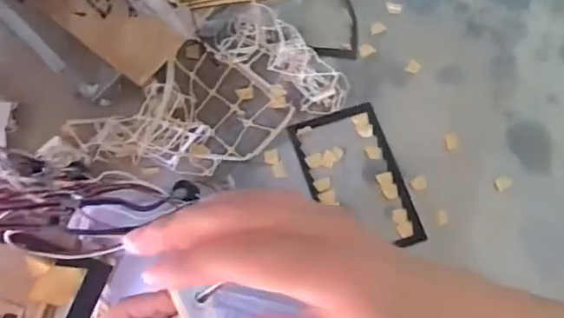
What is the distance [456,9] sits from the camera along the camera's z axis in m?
1.347

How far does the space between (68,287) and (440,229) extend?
2.815ft

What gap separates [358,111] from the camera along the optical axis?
120.6 centimetres

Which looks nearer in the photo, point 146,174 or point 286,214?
point 286,214

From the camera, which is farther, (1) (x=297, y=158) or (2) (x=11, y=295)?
(1) (x=297, y=158)

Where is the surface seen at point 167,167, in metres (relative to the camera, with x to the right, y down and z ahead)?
(-0.249, 0.018, 1.146)

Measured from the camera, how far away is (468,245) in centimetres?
115.7

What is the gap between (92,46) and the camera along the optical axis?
1.126 m

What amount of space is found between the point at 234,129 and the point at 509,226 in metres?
0.648

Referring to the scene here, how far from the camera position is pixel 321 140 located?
47.40 inches

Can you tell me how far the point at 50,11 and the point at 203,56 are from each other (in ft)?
1.092

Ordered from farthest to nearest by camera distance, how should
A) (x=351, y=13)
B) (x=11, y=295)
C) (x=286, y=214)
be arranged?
(x=351, y=13) > (x=11, y=295) > (x=286, y=214)

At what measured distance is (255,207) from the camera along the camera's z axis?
22.9cm

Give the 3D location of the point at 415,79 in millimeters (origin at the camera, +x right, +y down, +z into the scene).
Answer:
(312, -186, 1244)

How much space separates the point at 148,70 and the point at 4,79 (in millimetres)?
383

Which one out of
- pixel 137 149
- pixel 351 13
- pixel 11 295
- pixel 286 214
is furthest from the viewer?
pixel 351 13

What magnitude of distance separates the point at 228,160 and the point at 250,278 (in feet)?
3.260

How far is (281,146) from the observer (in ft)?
3.960

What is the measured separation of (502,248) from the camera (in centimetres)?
115.3

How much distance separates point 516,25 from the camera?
4.350 feet

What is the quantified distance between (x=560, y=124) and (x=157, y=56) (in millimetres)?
950

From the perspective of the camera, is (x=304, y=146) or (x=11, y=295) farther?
(x=304, y=146)

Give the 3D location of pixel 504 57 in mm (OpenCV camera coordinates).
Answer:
(560, -254, 1334)
